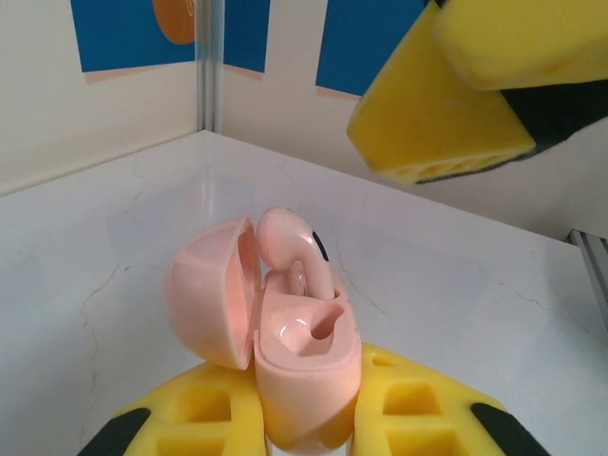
### Which is the closer of the two, the point at (483,421) or the point at (470,211)?
point at (483,421)

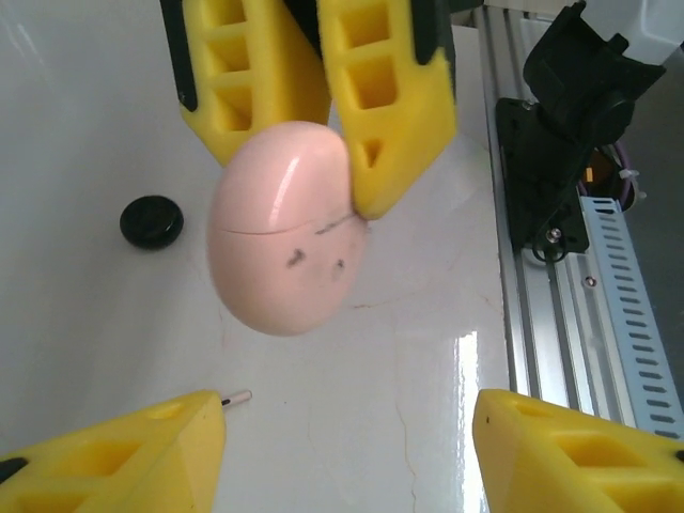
### Which is the closer of the two, the point at (322,141) or the point at (150,275)?
point at (322,141)

